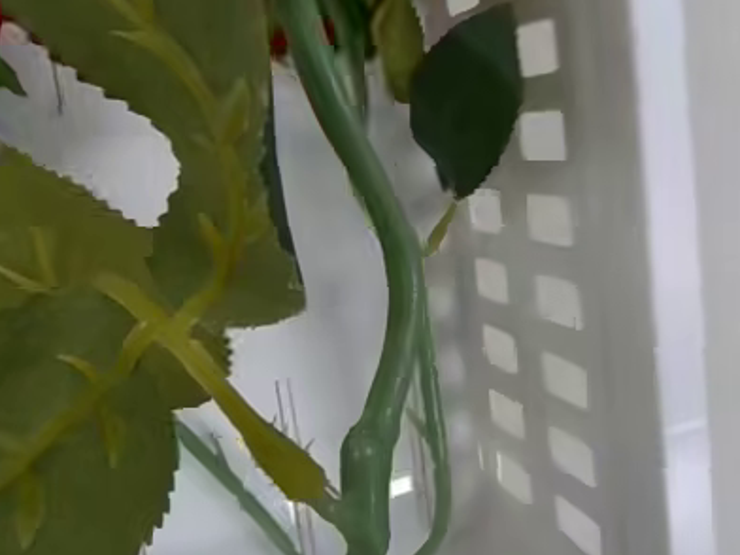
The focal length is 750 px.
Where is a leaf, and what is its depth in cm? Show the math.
Pixel: (467, 102)
Edge pixels: (466, 19), (466, 195)
Span in the image = 195 - 19 = 176 px
Real span ≈ 4.8 cm
Distance from the camera = focal length * real span / span in the image = 750 * 4.8 / 176 = 20.5 cm
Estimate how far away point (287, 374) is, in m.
0.278
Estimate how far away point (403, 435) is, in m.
0.293
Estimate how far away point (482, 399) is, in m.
0.290
